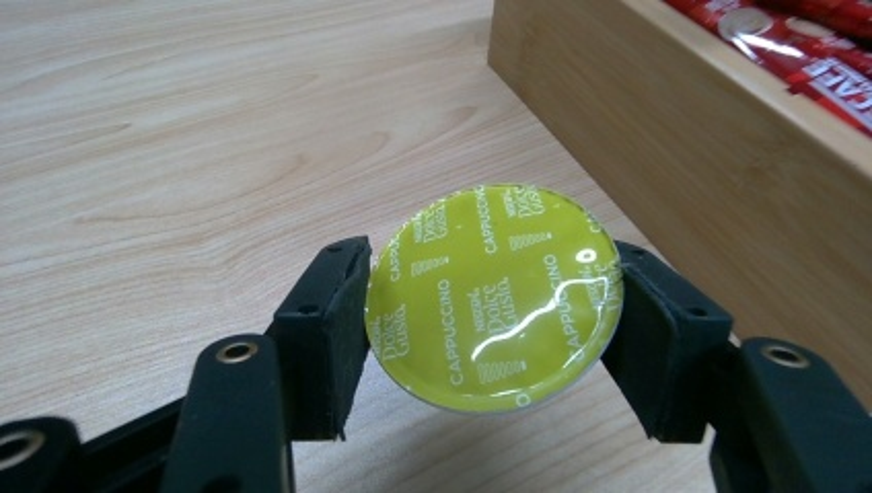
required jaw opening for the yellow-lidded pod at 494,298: 0.04 m
